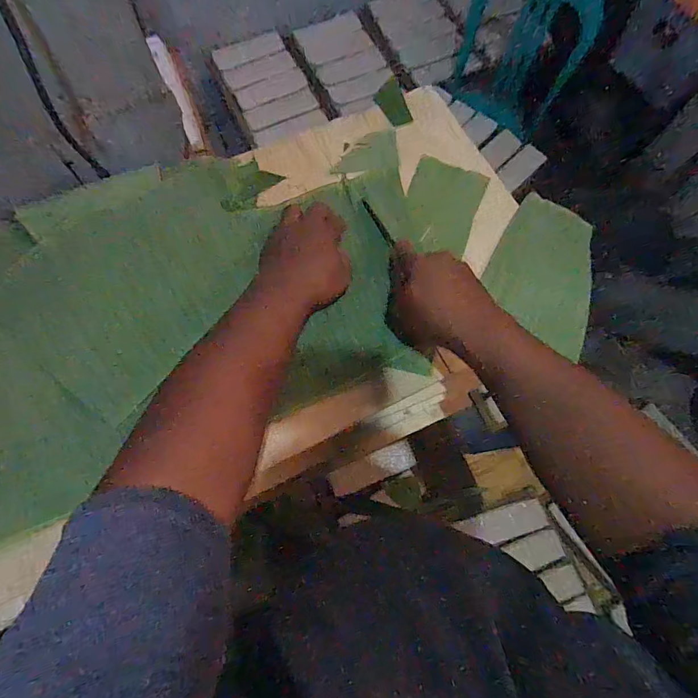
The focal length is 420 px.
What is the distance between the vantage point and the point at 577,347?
49.9 centimetres

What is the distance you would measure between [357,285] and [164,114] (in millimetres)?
339

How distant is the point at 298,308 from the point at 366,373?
0.11m

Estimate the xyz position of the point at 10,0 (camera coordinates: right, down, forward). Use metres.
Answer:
(-0.314, -0.323, 0.387)

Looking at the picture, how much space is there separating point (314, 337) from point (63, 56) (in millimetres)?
394

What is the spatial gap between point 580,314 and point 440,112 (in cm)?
34.1

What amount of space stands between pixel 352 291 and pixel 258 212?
0.541ft

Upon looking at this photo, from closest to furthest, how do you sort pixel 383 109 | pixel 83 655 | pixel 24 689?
1. pixel 24 689
2. pixel 83 655
3. pixel 383 109

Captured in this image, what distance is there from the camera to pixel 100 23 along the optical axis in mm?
450

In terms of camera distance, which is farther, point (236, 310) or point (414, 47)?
point (414, 47)

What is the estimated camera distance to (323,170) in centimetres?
56.4

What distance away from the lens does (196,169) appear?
1.793 feet

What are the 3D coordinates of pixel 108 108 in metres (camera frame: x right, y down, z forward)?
(-0.282, -0.283, 0.490)

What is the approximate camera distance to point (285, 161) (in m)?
0.57

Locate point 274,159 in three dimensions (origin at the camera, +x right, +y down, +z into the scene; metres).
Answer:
(-0.101, -0.257, 0.566)

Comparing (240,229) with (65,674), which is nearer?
(65,674)

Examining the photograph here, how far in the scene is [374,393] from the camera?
0.47 metres

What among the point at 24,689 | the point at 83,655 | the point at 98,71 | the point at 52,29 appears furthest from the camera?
the point at 98,71

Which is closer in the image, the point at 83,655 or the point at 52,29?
the point at 83,655

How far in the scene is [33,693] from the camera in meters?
0.17

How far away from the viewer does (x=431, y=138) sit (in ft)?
1.91

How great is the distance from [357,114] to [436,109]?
112 mm

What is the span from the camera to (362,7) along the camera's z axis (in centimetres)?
55.7
